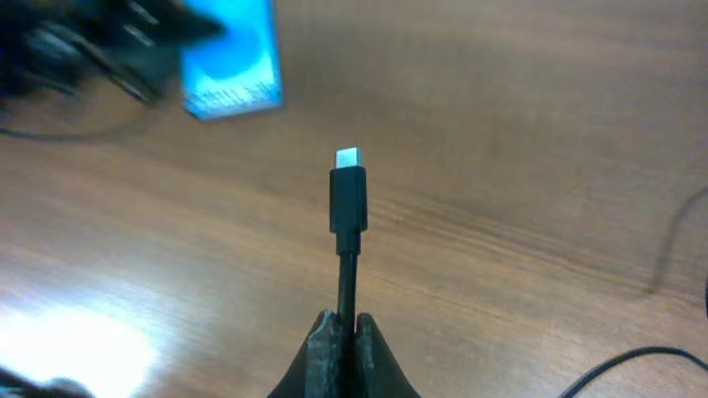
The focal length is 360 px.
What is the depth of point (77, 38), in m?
0.26
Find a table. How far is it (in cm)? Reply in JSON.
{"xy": [531, 133], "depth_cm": 44.0}
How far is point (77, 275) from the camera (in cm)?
47.6
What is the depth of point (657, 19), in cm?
46.0
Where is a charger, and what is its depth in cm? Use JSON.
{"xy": [349, 205], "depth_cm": 10.2}
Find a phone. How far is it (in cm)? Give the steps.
Location: (230, 66)
Edges: (182, 61), (278, 54)
Size in pixels = sqrt((278 - 182)^2 + (61 - 54)^2) = 96 px
Physical size: about 7.8 cm
Distance from the camera = focal length * physical size / size in pixels = 360 * 7.8 / 96 = 29.2 cm
